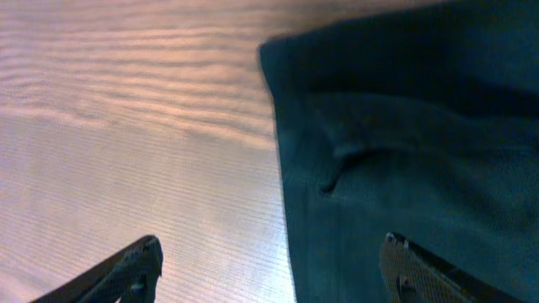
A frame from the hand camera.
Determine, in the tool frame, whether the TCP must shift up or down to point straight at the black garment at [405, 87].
up
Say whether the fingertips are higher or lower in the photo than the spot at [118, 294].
higher
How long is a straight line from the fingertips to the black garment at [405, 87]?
approx. 12 centimeters
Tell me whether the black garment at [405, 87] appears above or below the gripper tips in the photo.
above
